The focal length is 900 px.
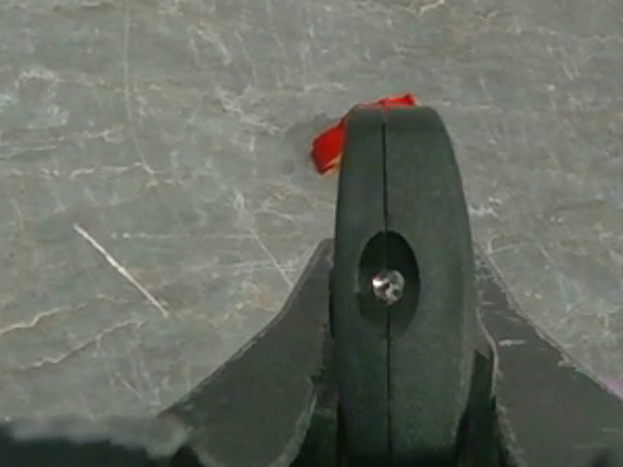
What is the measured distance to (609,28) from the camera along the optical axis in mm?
840

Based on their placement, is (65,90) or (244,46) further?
(244,46)

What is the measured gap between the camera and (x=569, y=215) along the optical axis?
705mm

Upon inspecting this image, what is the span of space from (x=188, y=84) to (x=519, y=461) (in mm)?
529

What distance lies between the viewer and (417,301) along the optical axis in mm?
83

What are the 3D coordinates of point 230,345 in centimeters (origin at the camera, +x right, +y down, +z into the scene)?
(-4.4, 6.2, 52.5)

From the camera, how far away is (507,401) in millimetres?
87

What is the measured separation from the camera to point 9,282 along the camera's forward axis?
48.0 centimetres

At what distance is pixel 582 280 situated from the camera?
2.242 feet

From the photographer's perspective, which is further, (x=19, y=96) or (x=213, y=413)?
(x=19, y=96)

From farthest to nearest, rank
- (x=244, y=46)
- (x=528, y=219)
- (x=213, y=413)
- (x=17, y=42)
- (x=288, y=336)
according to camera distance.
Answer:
(x=528, y=219)
(x=244, y=46)
(x=17, y=42)
(x=288, y=336)
(x=213, y=413)

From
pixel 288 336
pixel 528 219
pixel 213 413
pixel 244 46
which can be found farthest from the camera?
pixel 528 219

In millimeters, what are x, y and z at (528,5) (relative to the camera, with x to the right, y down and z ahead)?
(198, -208, 789)

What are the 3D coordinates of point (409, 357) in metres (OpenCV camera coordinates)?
(0.009, 0.011, 0.084)

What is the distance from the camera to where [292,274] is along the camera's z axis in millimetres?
561

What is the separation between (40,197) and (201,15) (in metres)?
0.176

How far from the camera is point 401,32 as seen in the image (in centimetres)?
69.2

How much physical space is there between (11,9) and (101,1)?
0.056 meters

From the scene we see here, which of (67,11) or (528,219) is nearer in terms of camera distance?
(67,11)

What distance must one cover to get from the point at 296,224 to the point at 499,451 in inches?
19.74

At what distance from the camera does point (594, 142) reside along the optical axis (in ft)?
2.478

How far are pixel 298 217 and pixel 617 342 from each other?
0.907ft

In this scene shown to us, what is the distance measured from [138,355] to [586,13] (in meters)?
0.559
